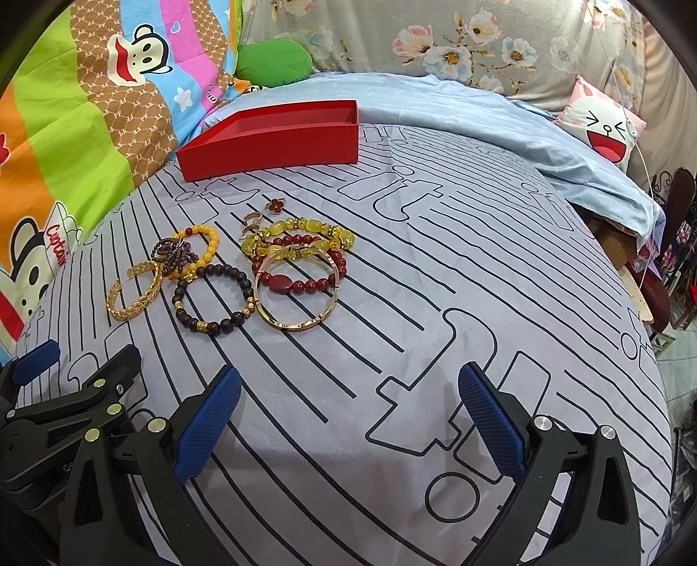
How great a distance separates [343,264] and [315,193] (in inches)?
4.23

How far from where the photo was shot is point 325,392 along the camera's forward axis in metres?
0.12

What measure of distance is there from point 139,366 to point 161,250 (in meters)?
0.10

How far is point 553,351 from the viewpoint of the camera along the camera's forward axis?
132 millimetres

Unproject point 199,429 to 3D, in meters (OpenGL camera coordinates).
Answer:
(-0.050, -0.045, -0.071)

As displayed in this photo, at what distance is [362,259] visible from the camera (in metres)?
0.19

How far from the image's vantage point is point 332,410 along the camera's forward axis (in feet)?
0.39

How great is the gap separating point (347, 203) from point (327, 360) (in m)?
0.15

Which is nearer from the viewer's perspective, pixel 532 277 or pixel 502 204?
pixel 532 277

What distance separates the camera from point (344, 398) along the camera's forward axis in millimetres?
122

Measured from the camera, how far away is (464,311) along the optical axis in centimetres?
15.5

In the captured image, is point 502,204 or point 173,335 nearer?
point 173,335

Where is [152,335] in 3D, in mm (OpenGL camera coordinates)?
(-132, -29, -144)

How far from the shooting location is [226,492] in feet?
0.29

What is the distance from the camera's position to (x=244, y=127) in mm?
442

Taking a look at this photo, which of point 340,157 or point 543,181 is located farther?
point 543,181

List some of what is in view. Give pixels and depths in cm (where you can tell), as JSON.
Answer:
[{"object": "empty red box", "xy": [270, 144], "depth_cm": 27.3}, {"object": "pale blue sheet", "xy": [500, 130], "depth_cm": 41.0}, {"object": "gold cuff", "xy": [132, 294], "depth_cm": 17.0}, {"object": "floral backrest", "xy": [458, 39]}, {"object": "purple strand", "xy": [189, 256]}, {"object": "thin gold bangle", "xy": [299, 291]}]

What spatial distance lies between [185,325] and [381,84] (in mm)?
1009
